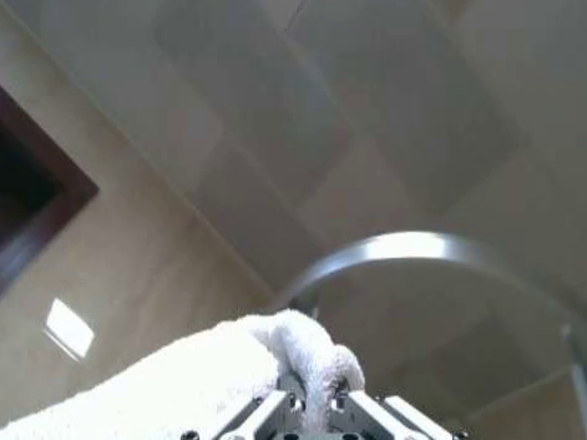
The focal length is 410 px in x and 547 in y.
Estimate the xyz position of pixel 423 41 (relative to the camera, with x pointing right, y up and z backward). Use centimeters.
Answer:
(33.6, 34.5, -107.1)

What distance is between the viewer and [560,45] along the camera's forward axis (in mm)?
999

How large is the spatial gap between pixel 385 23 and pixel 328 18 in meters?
0.154

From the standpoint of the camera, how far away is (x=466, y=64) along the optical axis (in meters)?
1.064

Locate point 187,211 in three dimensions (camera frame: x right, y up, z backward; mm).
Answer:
(-409, 24, -1564)

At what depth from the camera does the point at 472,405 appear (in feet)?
5.011

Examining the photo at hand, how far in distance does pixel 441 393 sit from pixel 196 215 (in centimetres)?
107.6

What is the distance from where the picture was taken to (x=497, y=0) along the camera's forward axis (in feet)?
3.277

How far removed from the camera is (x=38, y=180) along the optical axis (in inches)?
50.62

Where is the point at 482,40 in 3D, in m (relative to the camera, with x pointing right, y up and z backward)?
(0.476, 0.337, -1.038)

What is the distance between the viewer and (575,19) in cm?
97.5

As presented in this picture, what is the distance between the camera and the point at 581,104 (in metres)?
1.042

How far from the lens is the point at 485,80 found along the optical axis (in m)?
1.069

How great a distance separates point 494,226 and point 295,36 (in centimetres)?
72.7

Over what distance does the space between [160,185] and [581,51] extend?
1.333 m

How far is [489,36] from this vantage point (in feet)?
3.382
